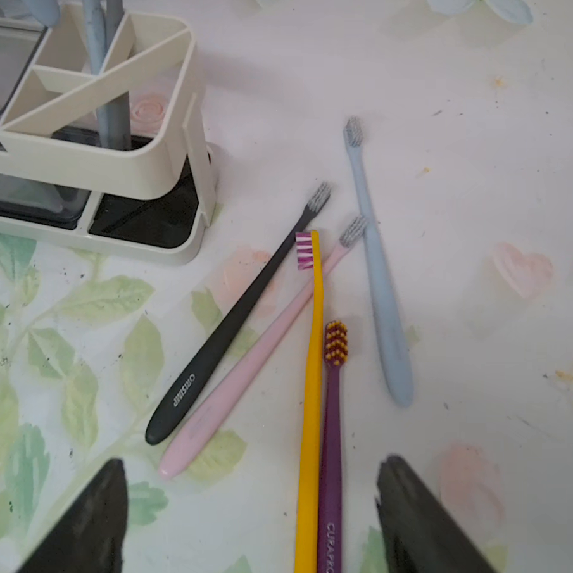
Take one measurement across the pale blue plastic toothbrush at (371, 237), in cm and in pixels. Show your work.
Real size ≈ 18.6 cm
Edges: (348, 119), (404, 406)
Size in the image = sqrt((404 - 348)^2 + (406 - 119)^2) = 292 px
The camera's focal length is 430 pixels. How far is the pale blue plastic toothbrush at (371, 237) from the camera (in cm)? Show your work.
Depth = focal length * real size / size in the image = 430 * 18.6 / 292 = 27.4 cm
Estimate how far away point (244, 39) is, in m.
0.36
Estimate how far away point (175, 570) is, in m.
0.21
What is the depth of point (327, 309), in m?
0.27
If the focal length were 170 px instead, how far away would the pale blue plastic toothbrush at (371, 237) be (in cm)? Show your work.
Depth = focal length * real size / size in the image = 170 * 18.6 / 292 = 10.8 cm
